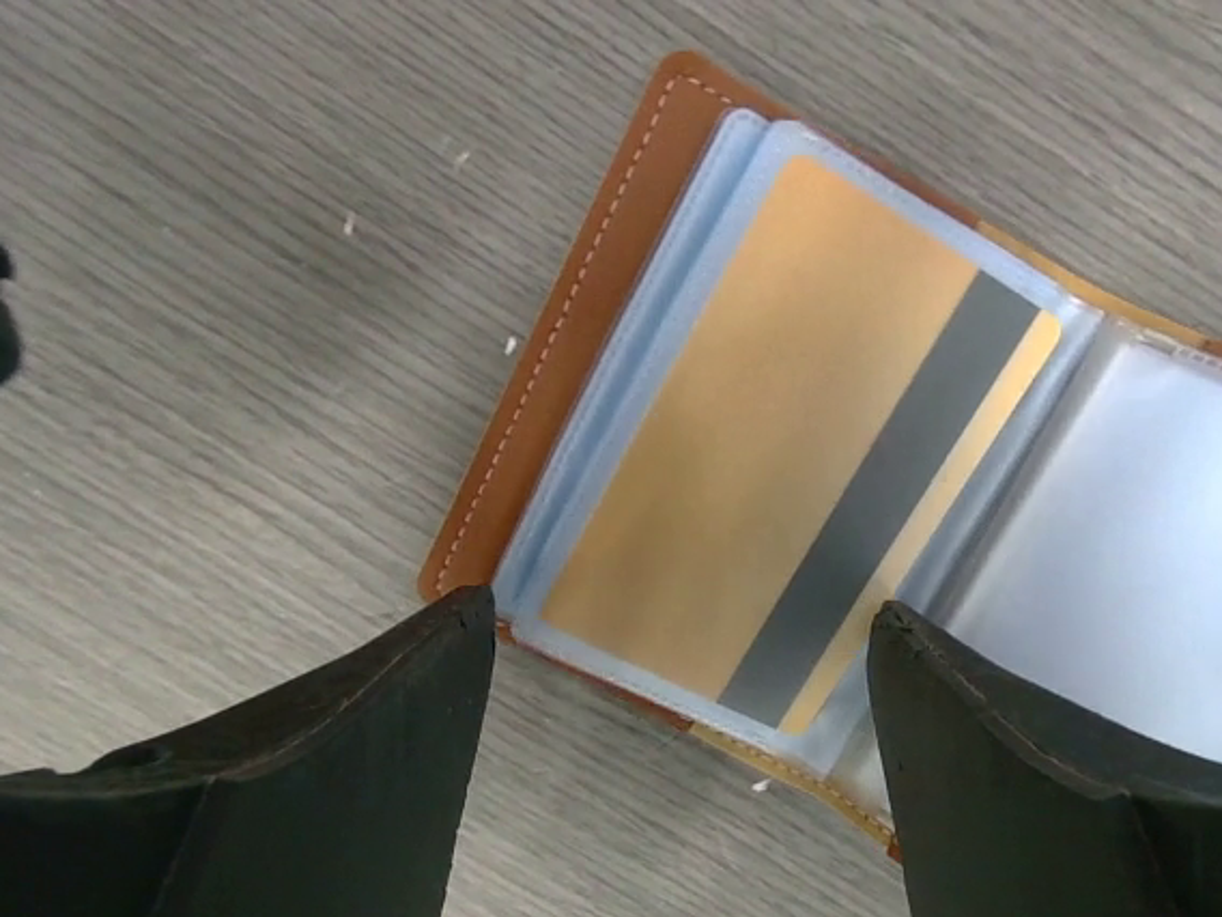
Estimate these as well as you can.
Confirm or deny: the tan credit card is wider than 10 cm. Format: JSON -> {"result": false}
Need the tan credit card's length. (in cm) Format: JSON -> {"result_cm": 8.6}
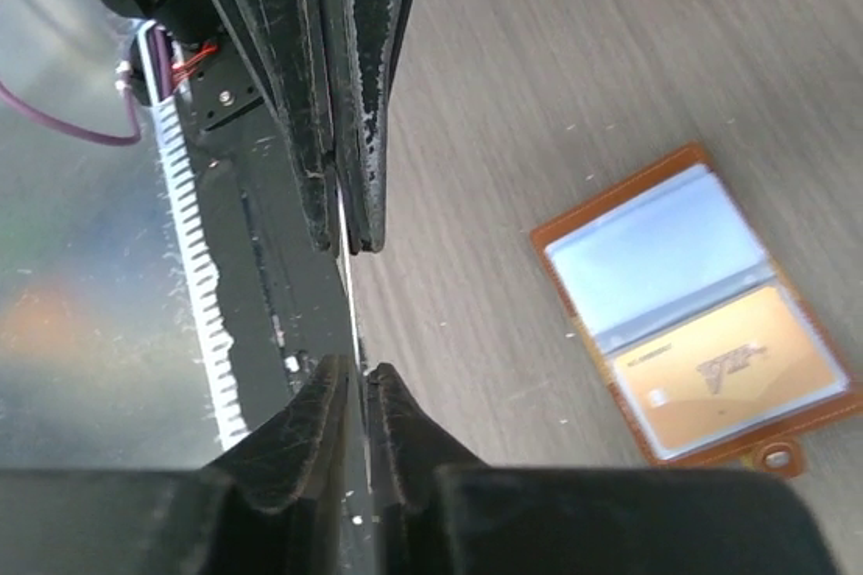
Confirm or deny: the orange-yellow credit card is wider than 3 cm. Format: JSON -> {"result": true}
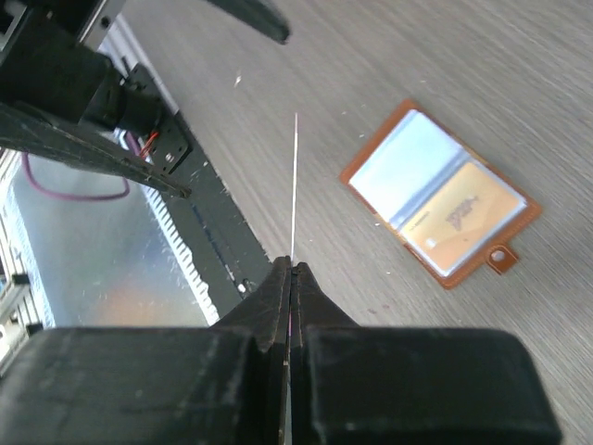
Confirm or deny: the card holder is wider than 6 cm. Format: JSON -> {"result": true}
